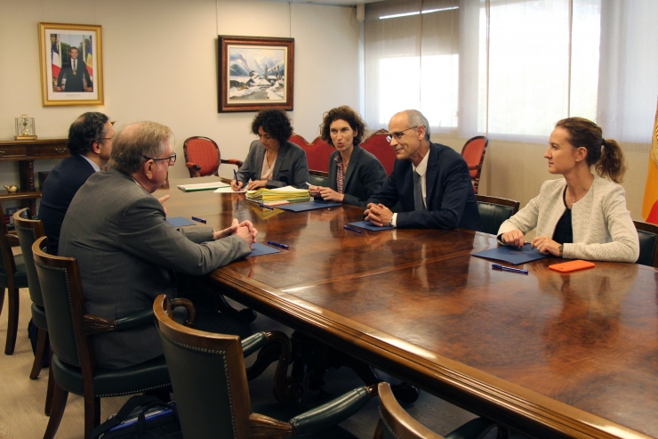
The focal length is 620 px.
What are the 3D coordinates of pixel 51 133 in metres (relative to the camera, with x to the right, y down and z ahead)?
(-2.88, -0.89, 6.48)

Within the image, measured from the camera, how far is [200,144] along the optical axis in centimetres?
730

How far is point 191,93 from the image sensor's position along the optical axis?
736cm

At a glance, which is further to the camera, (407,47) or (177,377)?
(407,47)

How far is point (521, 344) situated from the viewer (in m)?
1.59

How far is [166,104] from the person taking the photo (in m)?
7.19

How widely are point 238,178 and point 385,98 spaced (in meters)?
3.80

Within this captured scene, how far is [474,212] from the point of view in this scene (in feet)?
10.7

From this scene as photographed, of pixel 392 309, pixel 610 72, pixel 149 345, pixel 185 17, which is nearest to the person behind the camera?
pixel 392 309

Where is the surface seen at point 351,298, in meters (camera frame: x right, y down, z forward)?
(0.07, 0.25, 1.99)

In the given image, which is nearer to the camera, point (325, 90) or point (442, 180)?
point (442, 180)

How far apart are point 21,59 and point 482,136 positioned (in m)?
4.82

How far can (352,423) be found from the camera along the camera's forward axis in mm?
2752

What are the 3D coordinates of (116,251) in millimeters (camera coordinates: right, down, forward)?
(-764, 115, 2240)

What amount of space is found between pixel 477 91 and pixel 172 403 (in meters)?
5.69

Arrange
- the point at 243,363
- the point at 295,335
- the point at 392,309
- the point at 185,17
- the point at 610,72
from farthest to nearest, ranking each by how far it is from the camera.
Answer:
the point at 185,17, the point at 610,72, the point at 295,335, the point at 392,309, the point at 243,363

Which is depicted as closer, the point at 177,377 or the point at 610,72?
the point at 177,377

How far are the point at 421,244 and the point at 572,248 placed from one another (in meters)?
0.63

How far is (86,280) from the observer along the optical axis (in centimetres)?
223

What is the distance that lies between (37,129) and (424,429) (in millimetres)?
6406

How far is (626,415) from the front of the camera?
1.23 meters

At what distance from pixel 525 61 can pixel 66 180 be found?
483cm

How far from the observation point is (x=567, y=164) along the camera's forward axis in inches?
105
